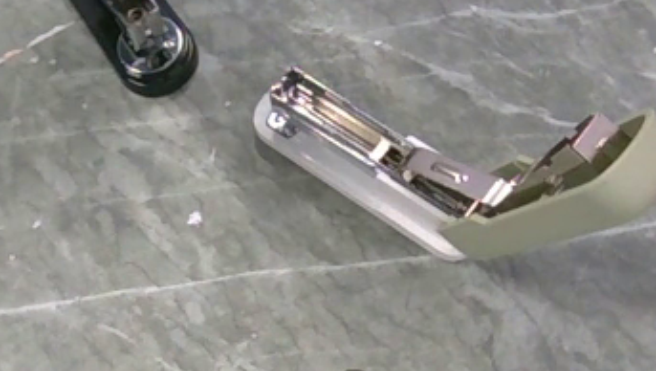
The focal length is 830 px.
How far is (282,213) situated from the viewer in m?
0.343

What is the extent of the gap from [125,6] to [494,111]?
0.161m

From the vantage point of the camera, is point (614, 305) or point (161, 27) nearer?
point (614, 305)

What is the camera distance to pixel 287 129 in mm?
344

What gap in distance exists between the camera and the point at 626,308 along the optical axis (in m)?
0.327

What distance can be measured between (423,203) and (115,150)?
134mm

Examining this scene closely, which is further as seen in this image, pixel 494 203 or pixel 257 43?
pixel 257 43

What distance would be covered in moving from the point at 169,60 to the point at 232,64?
2.8cm

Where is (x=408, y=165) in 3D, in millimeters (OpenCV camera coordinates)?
(28, -7, 315)

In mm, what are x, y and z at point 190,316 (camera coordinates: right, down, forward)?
(-55, 52, 326)

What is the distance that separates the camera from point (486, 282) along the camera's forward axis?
0.331 metres

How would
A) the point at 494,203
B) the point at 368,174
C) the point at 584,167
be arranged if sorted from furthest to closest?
the point at 368,174
the point at 494,203
the point at 584,167

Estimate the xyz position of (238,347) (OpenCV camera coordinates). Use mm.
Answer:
(-35, 63, 321)

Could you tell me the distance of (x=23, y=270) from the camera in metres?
0.334

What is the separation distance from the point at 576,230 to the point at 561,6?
0.159 meters

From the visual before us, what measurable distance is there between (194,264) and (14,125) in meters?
0.108

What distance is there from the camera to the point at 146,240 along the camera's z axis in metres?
0.339

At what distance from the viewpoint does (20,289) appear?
1.086 feet

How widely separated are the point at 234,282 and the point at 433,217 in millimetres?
81

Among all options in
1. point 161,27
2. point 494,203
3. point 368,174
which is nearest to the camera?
point 494,203

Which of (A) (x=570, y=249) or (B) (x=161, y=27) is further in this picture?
(B) (x=161, y=27)

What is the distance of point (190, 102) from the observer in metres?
0.364

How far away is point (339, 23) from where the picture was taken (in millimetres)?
379
